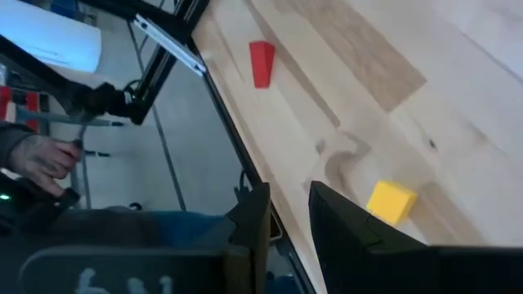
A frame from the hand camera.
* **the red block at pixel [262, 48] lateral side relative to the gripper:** left
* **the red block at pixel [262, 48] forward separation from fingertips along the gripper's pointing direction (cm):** 30.1
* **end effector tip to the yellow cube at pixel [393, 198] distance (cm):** 16.2
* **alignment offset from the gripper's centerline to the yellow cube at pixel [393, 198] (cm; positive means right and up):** 10.3, -6.7
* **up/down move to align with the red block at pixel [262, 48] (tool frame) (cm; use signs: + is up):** 5.6
